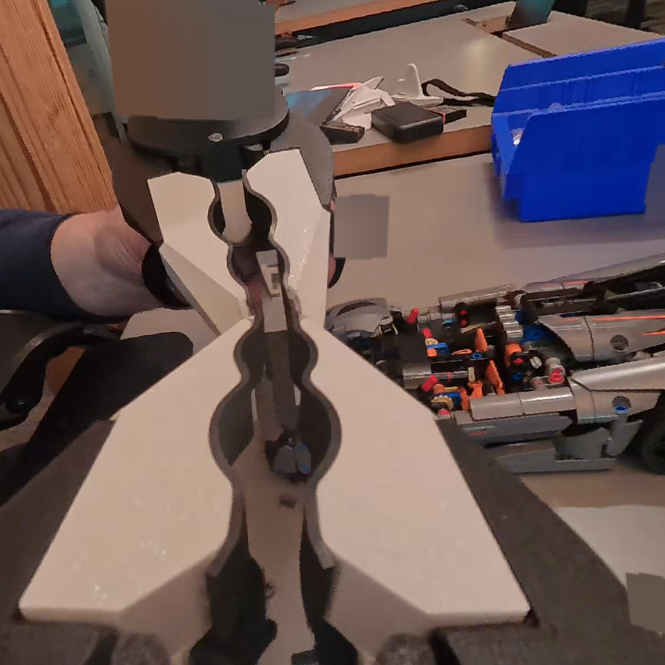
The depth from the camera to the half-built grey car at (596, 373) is 273 millimeters.
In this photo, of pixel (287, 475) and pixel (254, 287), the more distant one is pixel (287, 475).
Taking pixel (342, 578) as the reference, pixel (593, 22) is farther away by 1097 millimeters.
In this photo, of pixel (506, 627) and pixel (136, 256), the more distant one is pixel (136, 256).
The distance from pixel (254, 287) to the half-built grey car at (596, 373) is 175 millimeters.
